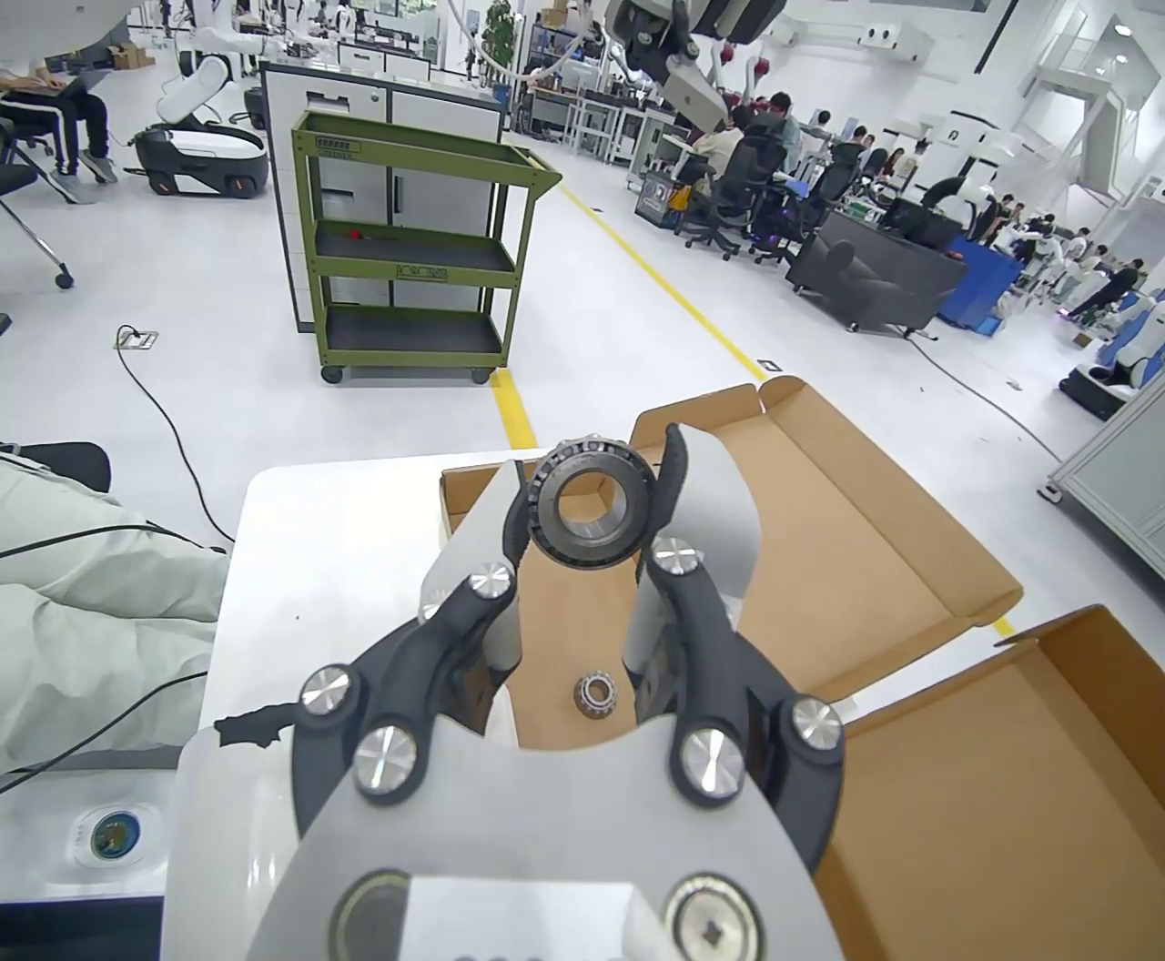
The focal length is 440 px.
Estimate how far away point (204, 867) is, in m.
0.26
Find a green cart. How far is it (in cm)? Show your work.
Position in the image: (353, 335)
Opposite edges: (389, 366), (430, 131)
Size in the image = √((430 − 389)² + (366 − 131)²) = 239 px
Real size ≈ 74.2 cm
Distance = focal length × real size ÷ size in the image = 440 × 74.2 ÷ 239 = 136.6 cm
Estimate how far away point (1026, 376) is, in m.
3.11
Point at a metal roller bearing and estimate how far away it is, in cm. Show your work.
Position in the image: (604, 541)
Opposite edges: (580, 567), (597, 435)
Size in the image = √((597 − 580)² + (567 − 435)²) = 133 px
Real size ≈ 3.9 cm
Distance = focal length × real size ÷ size in the image = 440 × 3.9 ÷ 133 = 12.9 cm
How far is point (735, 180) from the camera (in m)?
3.23
